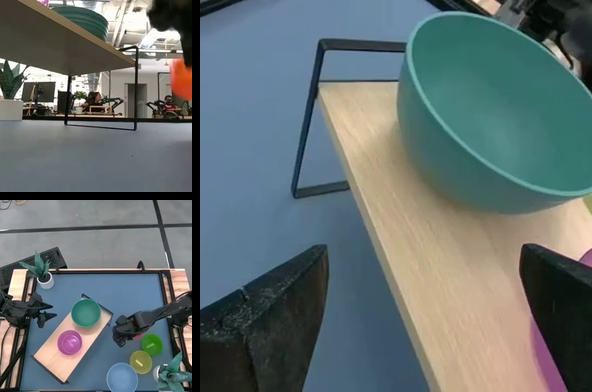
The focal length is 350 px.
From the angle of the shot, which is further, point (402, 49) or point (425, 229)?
point (402, 49)

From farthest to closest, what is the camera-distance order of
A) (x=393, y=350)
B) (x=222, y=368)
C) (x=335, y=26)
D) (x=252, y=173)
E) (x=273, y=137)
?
(x=335, y=26) → (x=273, y=137) → (x=252, y=173) → (x=393, y=350) → (x=222, y=368)

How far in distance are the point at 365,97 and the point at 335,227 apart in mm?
152

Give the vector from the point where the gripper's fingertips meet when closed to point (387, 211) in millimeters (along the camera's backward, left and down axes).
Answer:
(-117, 15, -10)

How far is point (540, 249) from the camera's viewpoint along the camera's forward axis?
0.100 metres

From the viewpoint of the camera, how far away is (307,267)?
0.086 metres

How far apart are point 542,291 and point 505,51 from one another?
0.739ft

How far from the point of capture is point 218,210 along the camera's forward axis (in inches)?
13.12

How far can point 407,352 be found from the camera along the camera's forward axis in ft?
1.093

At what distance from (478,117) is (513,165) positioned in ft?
0.160

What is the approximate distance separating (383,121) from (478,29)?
94 mm

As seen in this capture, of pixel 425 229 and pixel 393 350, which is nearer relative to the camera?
pixel 425 229

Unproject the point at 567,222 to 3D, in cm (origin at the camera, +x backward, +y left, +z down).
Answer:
(-28.6, -13.9, 2.2)

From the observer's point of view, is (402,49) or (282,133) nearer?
(402,49)

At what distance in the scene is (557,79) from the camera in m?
0.266

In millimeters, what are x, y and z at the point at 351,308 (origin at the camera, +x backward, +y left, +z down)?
(-334, 42, 107)

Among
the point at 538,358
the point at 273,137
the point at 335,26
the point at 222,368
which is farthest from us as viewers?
the point at 335,26

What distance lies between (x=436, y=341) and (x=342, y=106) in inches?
6.75

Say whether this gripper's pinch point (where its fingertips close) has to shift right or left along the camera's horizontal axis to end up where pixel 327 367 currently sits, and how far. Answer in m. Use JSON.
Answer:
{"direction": "left", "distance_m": 0.068}

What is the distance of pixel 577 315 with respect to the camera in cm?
7.9

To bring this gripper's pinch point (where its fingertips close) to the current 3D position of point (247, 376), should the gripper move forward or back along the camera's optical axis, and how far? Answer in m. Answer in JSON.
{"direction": "back", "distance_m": 0.051}

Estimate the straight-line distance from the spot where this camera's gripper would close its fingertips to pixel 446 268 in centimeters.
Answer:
11.7

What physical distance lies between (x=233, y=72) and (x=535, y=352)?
428 millimetres

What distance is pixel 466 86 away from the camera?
0.923ft

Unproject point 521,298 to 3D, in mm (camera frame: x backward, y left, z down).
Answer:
(-231, -83, 68)

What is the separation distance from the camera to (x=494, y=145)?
28.9 centimetres

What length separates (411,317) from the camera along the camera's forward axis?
0.197 meters
